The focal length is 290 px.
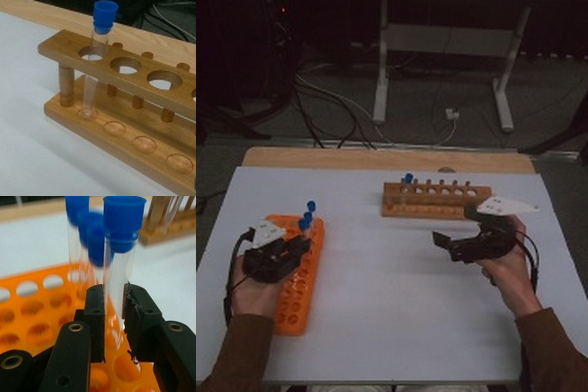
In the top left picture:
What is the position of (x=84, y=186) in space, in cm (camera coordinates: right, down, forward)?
(-1.1, 7.4, 24.5)

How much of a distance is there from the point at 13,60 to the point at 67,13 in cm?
18.8

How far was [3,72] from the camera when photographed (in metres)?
0.362

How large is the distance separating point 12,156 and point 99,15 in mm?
146

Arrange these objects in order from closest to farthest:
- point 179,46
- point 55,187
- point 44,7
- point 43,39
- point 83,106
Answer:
point 55,187 → point 83,106 → point 43,39 → point 179,46 → point 44,7

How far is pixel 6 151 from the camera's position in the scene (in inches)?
10.48

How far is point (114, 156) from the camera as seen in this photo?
270 mm

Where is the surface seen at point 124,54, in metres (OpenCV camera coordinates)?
(0.019, -0.034, 0.240)

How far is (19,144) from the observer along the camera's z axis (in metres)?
0.273

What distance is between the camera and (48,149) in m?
0.271

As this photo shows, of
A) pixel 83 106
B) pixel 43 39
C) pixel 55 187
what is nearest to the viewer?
pixel 55 187

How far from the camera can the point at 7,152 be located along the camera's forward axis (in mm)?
265

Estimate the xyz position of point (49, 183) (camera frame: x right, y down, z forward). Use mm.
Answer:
(-41, 73, 243)

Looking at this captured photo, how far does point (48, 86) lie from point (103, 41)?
13.4 centimetres

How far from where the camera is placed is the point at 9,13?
53.4cm

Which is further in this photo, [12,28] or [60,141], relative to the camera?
[12,28]

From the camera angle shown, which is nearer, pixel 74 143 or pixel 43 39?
pixel 74 143

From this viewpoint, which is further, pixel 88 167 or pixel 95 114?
pixel 95 114

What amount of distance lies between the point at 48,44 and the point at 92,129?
0.087 metres

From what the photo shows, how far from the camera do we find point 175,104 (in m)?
0.202

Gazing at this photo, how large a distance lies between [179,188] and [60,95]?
5.17 inches

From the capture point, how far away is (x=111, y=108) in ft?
0.972

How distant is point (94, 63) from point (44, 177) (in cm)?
10.6
